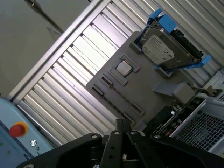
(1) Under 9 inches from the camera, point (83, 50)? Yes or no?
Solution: no
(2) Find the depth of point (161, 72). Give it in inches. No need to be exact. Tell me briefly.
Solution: Close to 14 inches.
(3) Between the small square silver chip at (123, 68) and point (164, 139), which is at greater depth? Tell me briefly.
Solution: Looks like the small square silver chip at (123, 68).
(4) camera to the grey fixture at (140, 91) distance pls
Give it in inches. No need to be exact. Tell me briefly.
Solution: 15 inches from the camera.
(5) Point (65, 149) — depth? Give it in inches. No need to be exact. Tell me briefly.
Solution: 4 inches, roughly.
